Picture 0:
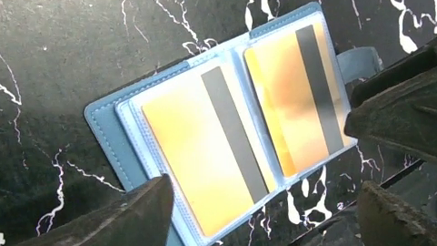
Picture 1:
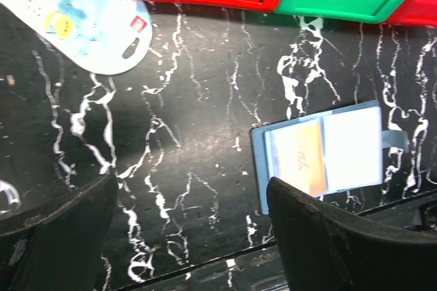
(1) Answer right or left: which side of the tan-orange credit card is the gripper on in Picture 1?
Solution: Left
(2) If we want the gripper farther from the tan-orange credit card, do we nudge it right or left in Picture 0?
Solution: Left
